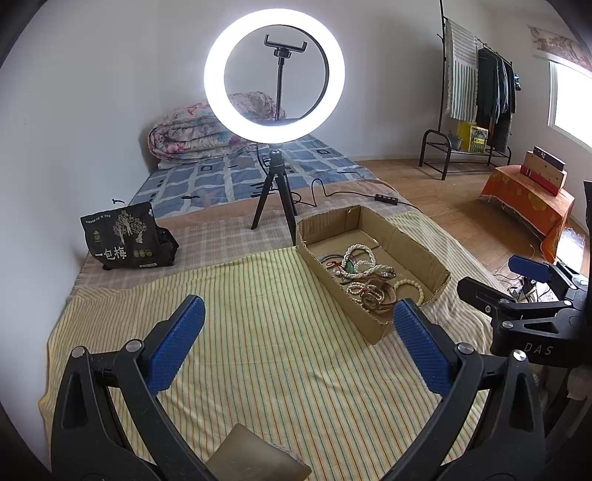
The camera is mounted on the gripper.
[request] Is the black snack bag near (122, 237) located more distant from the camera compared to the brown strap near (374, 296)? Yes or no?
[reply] yes
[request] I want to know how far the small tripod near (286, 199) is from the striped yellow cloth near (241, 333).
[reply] 10.7 in
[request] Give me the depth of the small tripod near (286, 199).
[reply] 18.2 in
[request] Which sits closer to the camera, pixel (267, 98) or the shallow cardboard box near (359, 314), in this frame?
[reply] the shallow cardboard box near (359, 314)
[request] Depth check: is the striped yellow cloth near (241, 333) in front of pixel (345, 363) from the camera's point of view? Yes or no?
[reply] no
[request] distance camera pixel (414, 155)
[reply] 80.0 in
